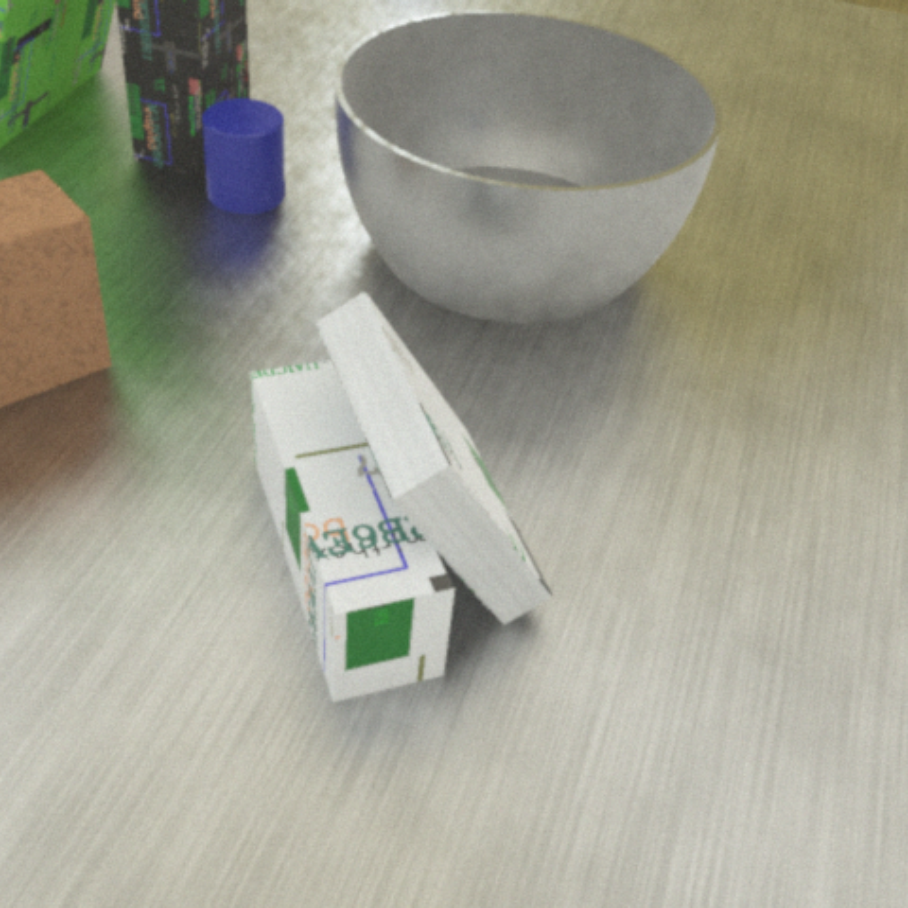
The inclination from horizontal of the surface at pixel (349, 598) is 0°.
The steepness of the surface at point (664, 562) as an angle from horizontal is 0°.
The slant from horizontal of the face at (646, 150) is 73°.
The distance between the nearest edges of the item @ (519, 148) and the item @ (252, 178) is 28 mm.
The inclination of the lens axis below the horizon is 43°.
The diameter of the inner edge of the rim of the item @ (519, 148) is 140 mm.
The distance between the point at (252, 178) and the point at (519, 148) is 121 mm.
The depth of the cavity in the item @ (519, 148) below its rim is 63 mm.
